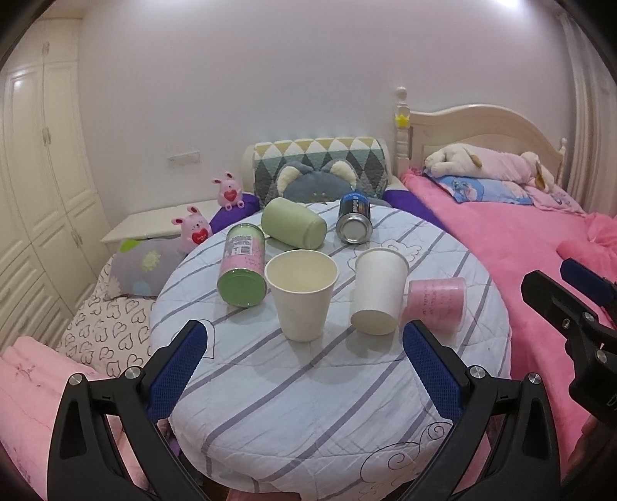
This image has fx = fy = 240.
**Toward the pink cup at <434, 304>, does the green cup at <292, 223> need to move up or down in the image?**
Down.

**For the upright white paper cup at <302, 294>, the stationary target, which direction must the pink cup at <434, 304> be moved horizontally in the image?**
Left.

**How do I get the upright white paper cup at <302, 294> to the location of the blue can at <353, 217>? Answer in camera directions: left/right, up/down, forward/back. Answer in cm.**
8.5 cm to the right; 9.7 cm up; 18.9 cm forward.

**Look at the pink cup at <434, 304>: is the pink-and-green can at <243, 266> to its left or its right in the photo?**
Left.

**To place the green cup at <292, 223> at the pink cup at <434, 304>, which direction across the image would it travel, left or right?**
Right.

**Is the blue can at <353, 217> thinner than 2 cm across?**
No.

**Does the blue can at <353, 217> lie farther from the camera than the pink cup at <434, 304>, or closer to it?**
Farther.

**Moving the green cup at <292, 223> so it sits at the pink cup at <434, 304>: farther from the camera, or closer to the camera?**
Closer.

